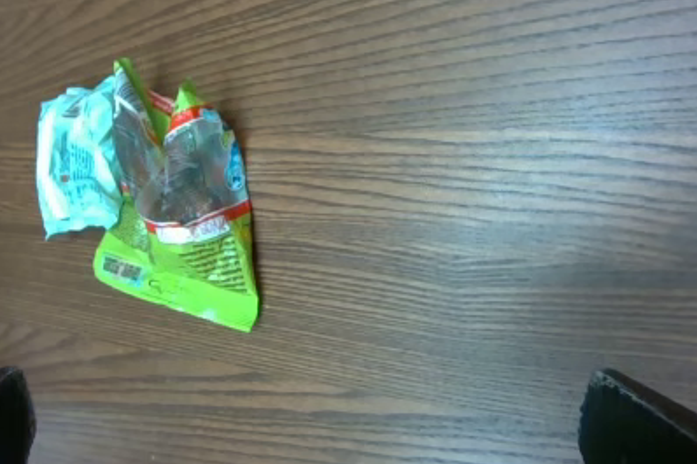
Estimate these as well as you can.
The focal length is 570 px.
Compared with the jaws, the green snack bag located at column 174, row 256 is off to the left.
The distance between the camera and the green snack bag comes out to 38.0 cm.
